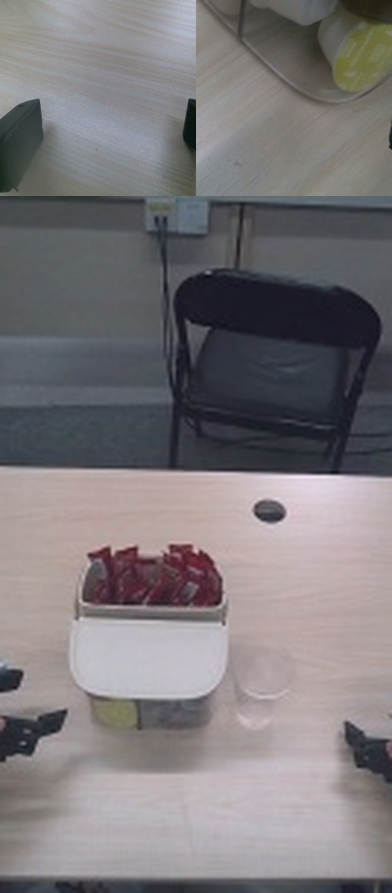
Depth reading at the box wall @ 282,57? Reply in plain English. The camera is 177mm from the box wall @ 282,57.
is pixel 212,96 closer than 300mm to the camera yep
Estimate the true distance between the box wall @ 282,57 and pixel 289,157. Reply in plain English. My estimate is 59mm.
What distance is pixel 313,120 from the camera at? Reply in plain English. Pixel 313,120 sits about 164mm away.
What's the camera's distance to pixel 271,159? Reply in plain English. Pixel 271,159 sits about 147mm away.
